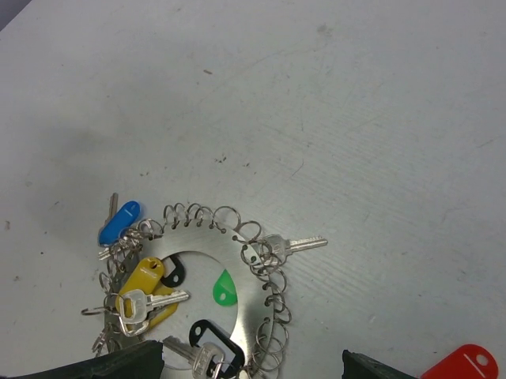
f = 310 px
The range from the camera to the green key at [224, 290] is 23.4 centimetres.
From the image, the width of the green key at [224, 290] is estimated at 1.7 centimetres.
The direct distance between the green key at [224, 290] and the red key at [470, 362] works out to 15.7 centimetres.
